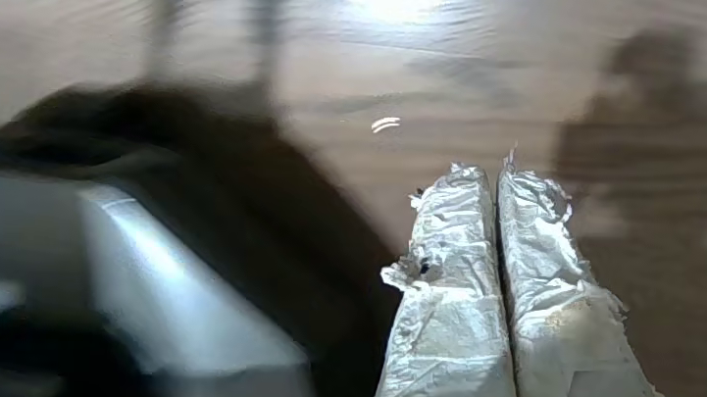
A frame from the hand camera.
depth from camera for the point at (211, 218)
42.5 centimeters from the camera.
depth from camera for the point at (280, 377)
39.7 centimeters from the camera.
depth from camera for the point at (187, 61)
61.5 centimeters from the camera.
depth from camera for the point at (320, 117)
60.5 centimeters from the camera.
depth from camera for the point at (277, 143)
62.2 centimeters from the camera.
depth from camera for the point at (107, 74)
63.5 centimeters from the camera.
